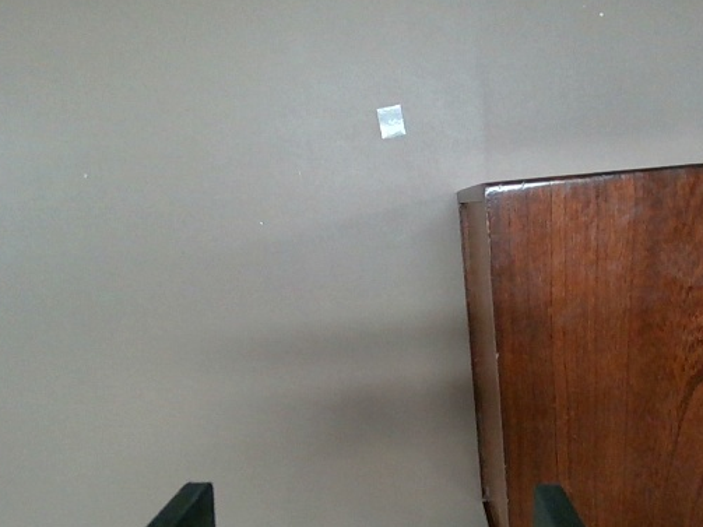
camera depth of the small pale square @ 390,122: 53.4 centimetres.
the box @ 670,385 horizontal offset from tool tip: 18.5 centimetres right.
gripper-frame vertical shift to the small pale square @ 390,122: 19.7 centimetres up.
